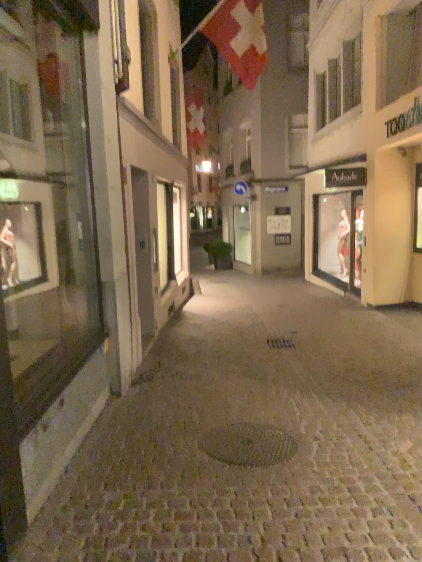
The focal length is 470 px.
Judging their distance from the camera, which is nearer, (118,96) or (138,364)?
(118,96)

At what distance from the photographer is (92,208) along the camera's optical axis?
4133 millimetres

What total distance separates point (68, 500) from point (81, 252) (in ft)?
6.95

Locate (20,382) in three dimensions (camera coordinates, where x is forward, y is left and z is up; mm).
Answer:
(2742, 1111, -626)

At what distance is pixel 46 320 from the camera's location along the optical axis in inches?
165

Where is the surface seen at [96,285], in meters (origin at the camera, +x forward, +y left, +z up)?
(4.28, 1.03, -0.10)

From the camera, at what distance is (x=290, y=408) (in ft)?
13.2

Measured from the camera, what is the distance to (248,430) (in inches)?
141

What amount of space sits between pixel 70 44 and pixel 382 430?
3.96m

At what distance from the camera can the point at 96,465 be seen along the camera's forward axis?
9.94 feet

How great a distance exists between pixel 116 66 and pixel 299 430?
367cm

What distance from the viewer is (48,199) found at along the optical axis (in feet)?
11.5

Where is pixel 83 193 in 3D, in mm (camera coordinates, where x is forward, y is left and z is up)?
(4059, 1093, 706)

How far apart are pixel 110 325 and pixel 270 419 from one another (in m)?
1.70

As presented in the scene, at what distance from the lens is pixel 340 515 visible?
249cm

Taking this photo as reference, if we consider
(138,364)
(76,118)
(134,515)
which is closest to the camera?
(134,515)

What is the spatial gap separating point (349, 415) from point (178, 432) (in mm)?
1421

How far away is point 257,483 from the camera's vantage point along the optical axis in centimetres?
283

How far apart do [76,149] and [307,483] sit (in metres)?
3.10

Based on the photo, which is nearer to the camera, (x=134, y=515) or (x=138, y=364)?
(x=134, y=515)

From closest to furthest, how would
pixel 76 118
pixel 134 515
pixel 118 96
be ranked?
pixel 134 515 → pixel 76 118 → pixel 118 96

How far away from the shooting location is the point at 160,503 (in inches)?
103
